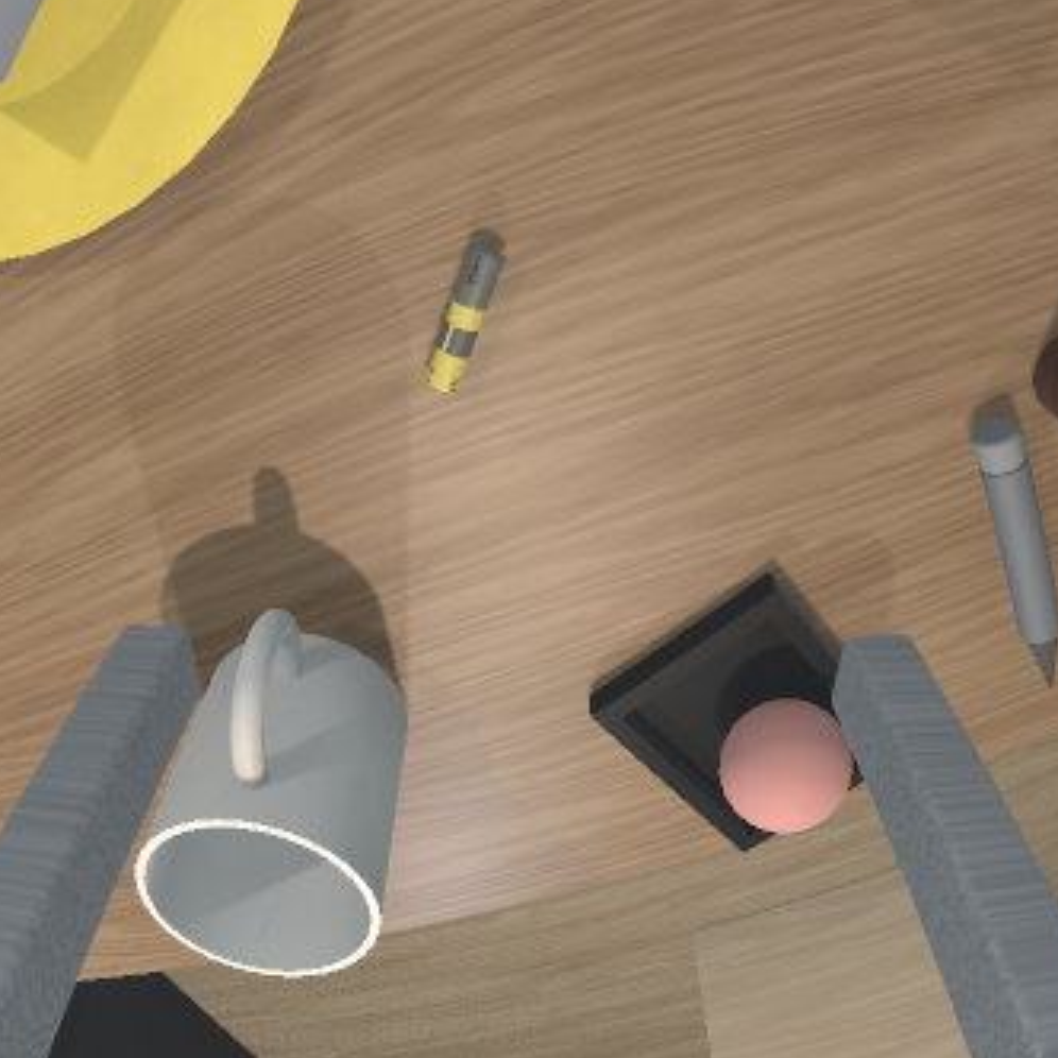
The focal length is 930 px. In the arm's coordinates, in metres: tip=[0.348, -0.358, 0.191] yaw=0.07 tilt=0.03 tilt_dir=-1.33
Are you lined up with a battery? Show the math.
Battery: at (463, 317)
Going straight down, the gripper lands at: (517, 283)
Error right in the picture ~ -0.016 m
Error up in the picture ~ -0.008 m
Picture right, in the arm's axes = (cos(yaw), sin(yaw)) = (cos(0.07), sin(0.07)) = (0.998, 0.070)
Picture up, in the arm's axes = (-sin(yaw), cos(yaw)) = (-0.070, 0.998)
Move = error right * picture right + error up * picture up = -0.016 * (0.998, 0.070) + (-0.008) * (-0.070, 0.998) = (-0.015, -0.009) m
New position = tip + move = (0.348, -0.358) + (-0.015, -0.009) = (0.333, -0.367) m
Distance to move = sqrt((-0.015)**2 + (-0.009)**2) = 0.017 m
Lined up (within 0.02 m)? 0.017 < 0.02, so yes
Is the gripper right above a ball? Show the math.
Ball: at (785, 766)
Going straight down, the gripper lands at: (517, 283)
Error right in the picture ~ 0.093 m
Error up in the picture ~ -0.150 m
Picture right, in the arm's axes = (cos(yaw), sin(yaw)) = (cos(0.07), sin(0.07)) = (0.998, 0.070)
Picture up, in the arm's axes = (-sin(yaw), cos(yaw)) = (-0.070, 0.998)
Move = error right * picture right + error up * picture up = 0.093 * (0.998, 0.070) + (-0.150) * (-0.070, 0.998) = (0.103, -0.143) m
New position = tip + move = (0.348, -0.358) + (0.103, -0.143) = (0.451, -0.501) m
Distance to move = sqrt(0.103**2 + (-0.143)**2) = 0.176 m
Lined up (within 0.02 m)? 0.176 >= 0.02, so no
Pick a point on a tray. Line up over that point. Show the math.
Tray: at (715, 689)
Going straight down, the gripper lands at: (517, 283)
Error right in the picture ~ 0.075 m
Error up in the picture ~ -0.149 m
Picture right, in the arm's axes = (cos(yaw), sin(yaw)) = (cos(0.07), sin(0.07)) = (0.998, 0.070)
Picture up, in the arm's axes = (-sin(yaw), cos(yaw)) = (-0.070, 0.998)
Move = error right * picture right + error up * picture up = 0.075 * (0.998, 0.070) + (-0.149) * (-0.070, 0.998) = (0.085, -0.143) m
New position = tip + move = (0.348, -0.358) + (0.085, -0.143) = (0.433, -0.501) m
Distance to move = sqrt(0.085**2 + (-0.143)**2) = 0.166 m
Lined up before moving (within 0.02 m)? 0.166 >= 0.02, so no
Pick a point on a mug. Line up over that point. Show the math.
Mug: at (297, 795)
Going straight down, the gripper lands at: (517, 283)
Error right in the picture ~ -0.064 m
Error up in the picture ~ -0.130 m
Picture right, in the arm's axes = (cos(yaw), sin(yaw)) = (cos(0.07), sin(0.07)) = (0.998, 0.070)
Picture up, in the arm's axes = (-sin(yaw), cos(yaw)) = (-0.070, 0.998)
Move = error right * picture right + error up * picture up = -0.064 * (0.998, 0.070) + (-0.130) * (-0.070, 0.998) = (-0.055, -0.134) m
New position = tip + move = (0.348, -0.358) + (-0.055, -0.134) = (0.293, -0.492) m
Distance to move = sqrt((-0.055)**2 + (-0.134)**2) = 0.145 m
Lined up before moving (within 0.02 m)? 0.145 >= 0.02, so no
